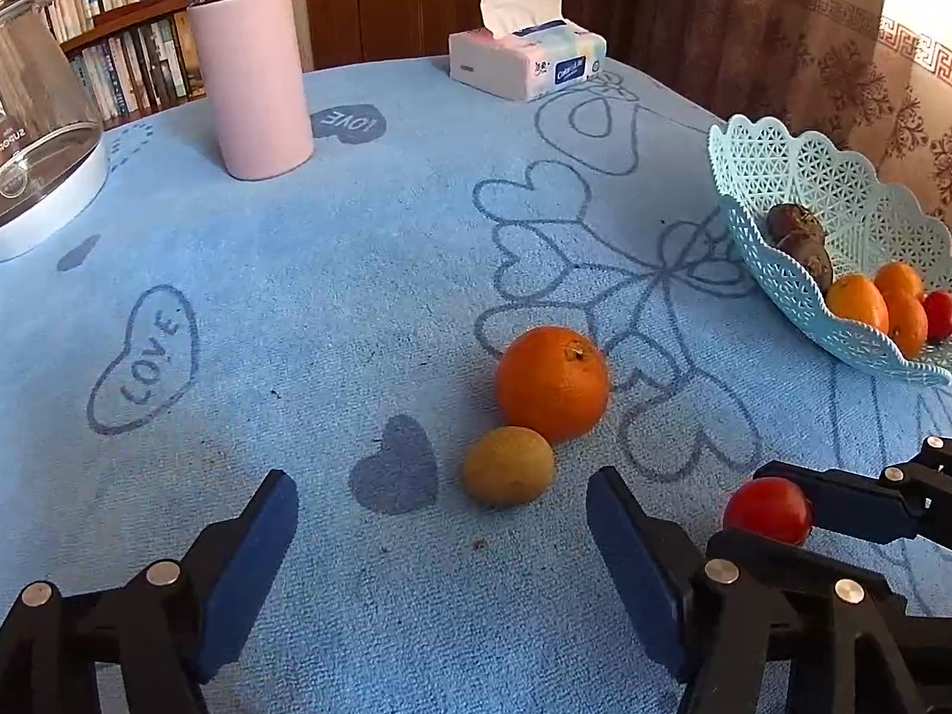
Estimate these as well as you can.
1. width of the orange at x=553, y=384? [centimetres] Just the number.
3.9
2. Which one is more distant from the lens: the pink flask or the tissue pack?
tissue pack
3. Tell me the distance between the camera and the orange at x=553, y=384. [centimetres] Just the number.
14.8
